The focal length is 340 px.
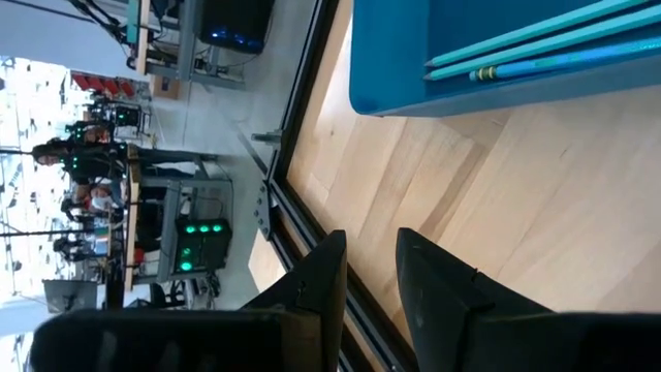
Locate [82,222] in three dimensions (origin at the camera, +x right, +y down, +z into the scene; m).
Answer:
(-2.359, 0.314, 3.105)

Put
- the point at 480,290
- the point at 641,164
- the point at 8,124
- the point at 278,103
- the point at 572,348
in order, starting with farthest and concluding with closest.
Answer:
the point at 8,124 → the point at 278,103 → the point at 641,164 → the point at 480,290 → the point at 572,348

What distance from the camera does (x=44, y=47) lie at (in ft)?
9.612

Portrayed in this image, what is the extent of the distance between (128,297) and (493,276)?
12.320 ft

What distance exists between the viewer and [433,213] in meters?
0.254

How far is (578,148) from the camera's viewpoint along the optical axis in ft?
0.579

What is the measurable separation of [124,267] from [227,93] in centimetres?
192.4

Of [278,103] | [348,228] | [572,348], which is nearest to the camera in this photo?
[572,348]

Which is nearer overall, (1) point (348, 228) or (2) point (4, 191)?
(1) point (348, 228)

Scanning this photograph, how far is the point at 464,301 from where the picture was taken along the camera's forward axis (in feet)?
0.200

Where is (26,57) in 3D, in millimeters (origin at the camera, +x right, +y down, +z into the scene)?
(-2726, -1170, 2940)

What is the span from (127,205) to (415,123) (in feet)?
10.128

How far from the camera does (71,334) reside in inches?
1.38

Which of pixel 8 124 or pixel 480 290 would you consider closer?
pixel 480 290

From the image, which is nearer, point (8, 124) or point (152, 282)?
point (152, 282)

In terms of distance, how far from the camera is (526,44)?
0.193 m

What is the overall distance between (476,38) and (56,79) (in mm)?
5005

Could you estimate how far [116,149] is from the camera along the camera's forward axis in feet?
9.754

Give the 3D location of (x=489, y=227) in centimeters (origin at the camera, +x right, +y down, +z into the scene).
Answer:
(10.1, 2.5, 21.7)

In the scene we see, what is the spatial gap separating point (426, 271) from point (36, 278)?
15.019 ft

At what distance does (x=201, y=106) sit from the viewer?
4.225m

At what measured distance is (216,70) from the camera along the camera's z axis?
9.853ft

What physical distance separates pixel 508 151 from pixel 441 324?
0.172m
